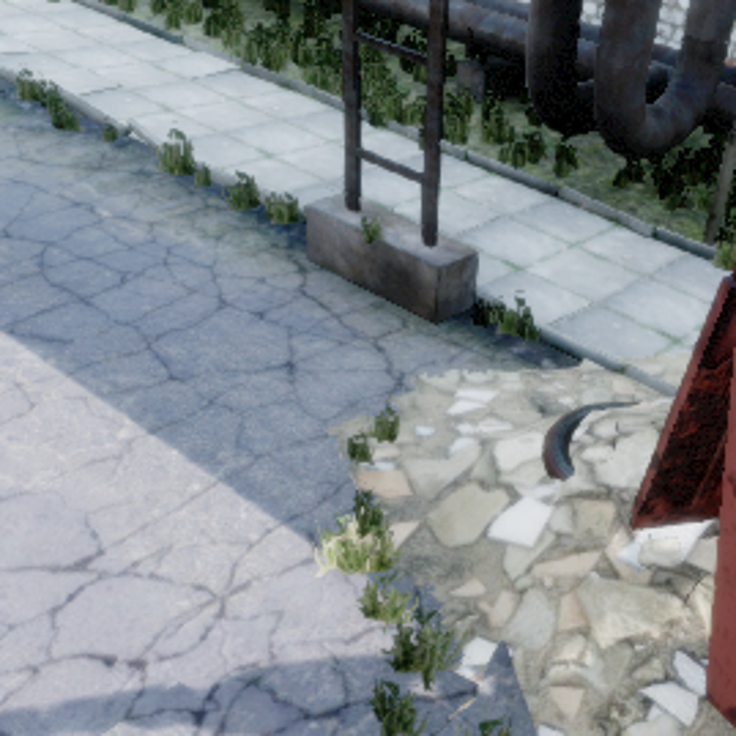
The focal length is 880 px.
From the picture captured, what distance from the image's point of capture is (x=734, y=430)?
116 inches

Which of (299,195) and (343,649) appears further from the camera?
(299,195)

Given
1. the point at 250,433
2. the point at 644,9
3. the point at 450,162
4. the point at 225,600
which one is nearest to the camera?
the point at 225,600

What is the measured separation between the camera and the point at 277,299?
886 cm

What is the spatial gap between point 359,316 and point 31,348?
2714 mm

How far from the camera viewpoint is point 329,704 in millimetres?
4848

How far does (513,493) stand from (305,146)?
25.6 feet

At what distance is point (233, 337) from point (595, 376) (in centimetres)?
320

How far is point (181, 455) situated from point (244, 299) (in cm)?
241

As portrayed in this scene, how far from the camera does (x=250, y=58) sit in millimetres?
15188

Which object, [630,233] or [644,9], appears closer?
[644,9]

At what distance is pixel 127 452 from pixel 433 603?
262 centimetres

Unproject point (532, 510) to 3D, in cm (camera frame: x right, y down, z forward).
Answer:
(106, 92, 549)

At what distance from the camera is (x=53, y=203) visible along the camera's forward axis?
10483 mm

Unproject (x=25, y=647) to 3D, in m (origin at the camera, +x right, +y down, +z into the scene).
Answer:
(-1.87, 1.61, 5.29)

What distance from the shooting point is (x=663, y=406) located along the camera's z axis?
601 centimetres

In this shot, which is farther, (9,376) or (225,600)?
(9,376)

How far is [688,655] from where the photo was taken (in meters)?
4.37

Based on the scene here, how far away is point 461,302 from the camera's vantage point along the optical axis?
28.4ft

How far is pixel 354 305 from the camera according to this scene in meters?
8.82

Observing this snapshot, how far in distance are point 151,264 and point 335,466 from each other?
11.9 ft

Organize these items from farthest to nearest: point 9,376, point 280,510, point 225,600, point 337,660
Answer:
point 9,376 > point 280,510 > point 225,600 > point 337,660

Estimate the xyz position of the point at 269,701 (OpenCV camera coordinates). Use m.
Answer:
(-0.53, 1.87, 4.89)
